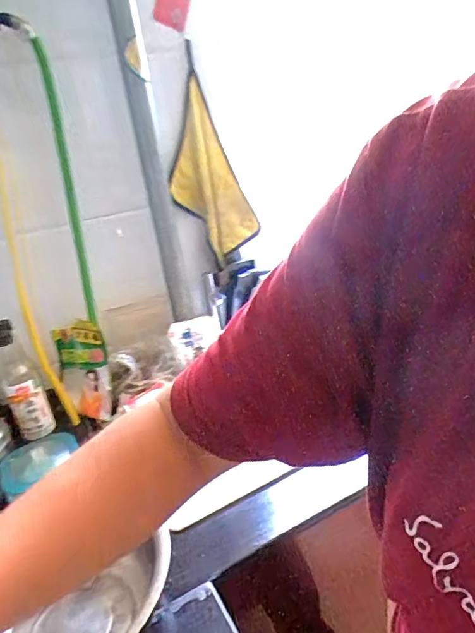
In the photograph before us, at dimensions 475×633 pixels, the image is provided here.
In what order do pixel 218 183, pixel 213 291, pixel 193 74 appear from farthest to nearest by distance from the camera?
pixel 213 291 > pixel 218 183 > pixel 193 74

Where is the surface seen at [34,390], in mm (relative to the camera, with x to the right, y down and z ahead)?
(-394, 143, 882)

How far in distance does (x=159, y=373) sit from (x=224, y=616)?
51.5cm

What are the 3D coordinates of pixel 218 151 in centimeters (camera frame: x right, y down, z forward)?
(-4.1, -36.5, 100.3)

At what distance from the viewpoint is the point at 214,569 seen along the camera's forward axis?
631 millimetres

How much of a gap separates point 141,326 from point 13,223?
0.35 metres

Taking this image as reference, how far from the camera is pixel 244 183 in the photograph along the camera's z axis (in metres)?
1.02

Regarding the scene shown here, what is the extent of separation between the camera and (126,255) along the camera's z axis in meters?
1.15

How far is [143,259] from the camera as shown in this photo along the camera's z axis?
1199 mm

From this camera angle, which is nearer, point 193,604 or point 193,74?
point 193,604

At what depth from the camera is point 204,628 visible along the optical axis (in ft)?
1.84

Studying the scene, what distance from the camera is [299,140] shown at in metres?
1.04

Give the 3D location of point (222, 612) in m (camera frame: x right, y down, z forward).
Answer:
(-0.020, 0.375, 0.576)

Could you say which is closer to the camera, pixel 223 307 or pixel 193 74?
pixel 193 74

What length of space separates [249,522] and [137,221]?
69.6 centimetres

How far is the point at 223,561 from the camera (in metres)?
0.64

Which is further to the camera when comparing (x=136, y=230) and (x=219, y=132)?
(x=136, y=230)

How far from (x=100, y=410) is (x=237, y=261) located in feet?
1.52

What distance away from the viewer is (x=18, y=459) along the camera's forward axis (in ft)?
2.61

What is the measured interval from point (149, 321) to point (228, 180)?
14.75 inches

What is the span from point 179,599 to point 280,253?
0.80 m

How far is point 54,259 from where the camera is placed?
1.00 meters

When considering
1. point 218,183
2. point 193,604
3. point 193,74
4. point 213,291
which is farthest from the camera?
point 213,291
